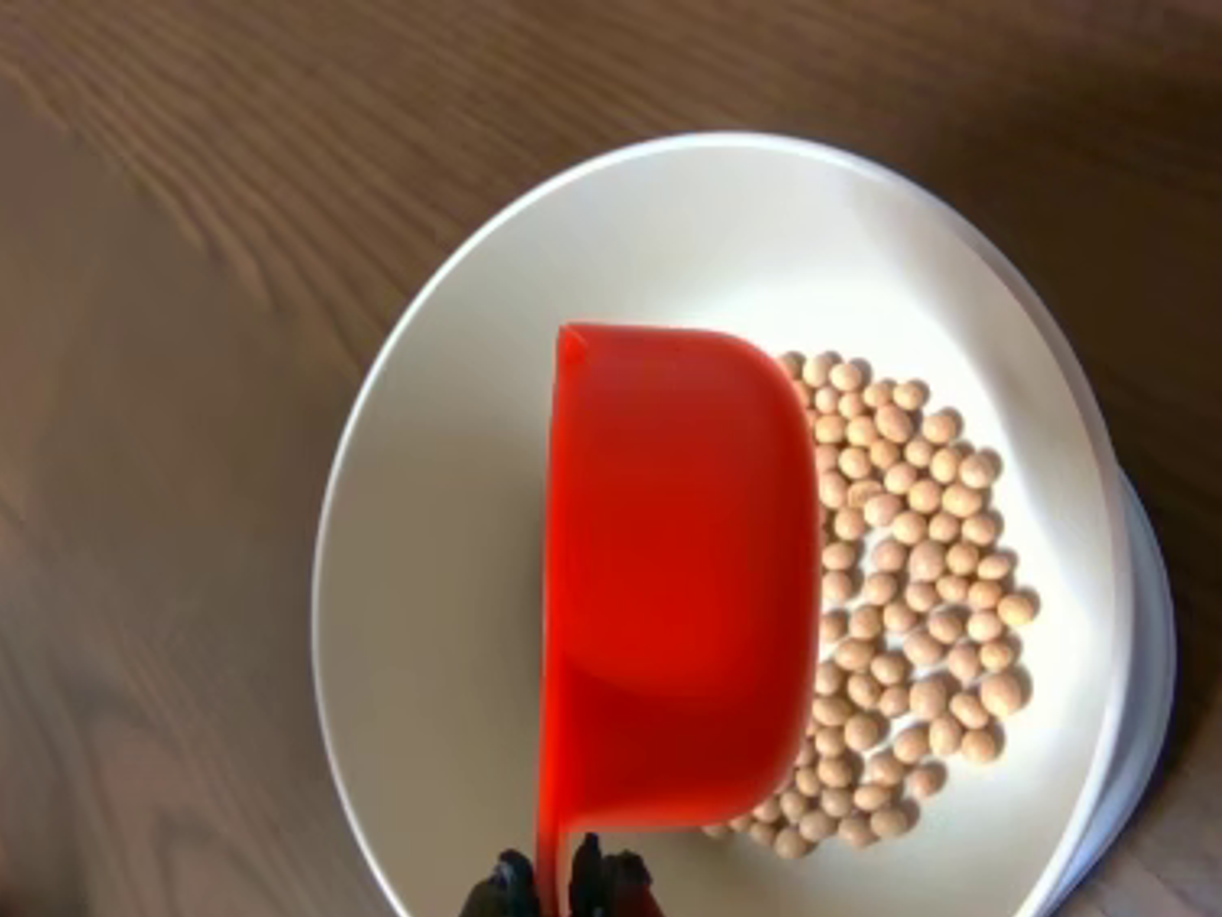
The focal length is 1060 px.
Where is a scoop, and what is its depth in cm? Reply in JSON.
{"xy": [680, 453], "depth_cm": 9.9}
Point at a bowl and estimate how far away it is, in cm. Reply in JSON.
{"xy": [758, 239], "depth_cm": 20.4}
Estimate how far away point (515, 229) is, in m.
0.214
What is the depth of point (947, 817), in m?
0.207
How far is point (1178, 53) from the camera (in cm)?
22.6
